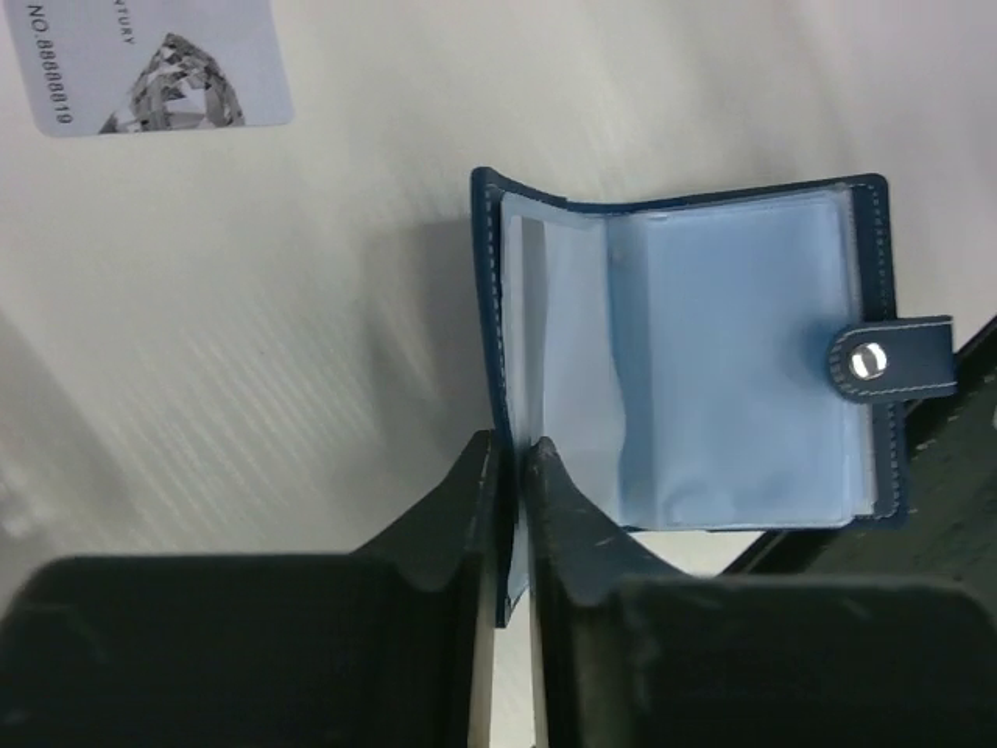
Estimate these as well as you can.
Query: In this picture, how far from the camera is the card holder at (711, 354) in metres?
Result: 0.178
Query: Along the line the hand is pointing, how far ahead of the fingertips does the grey card lie in metres?
Result: 0.058
Query: I'm aiming for the grey card: left or right from here?
Result: left
Query: Based on this wrist cam shot, is the card holder left of where the TCP is now? Yes or no?
Result: No.
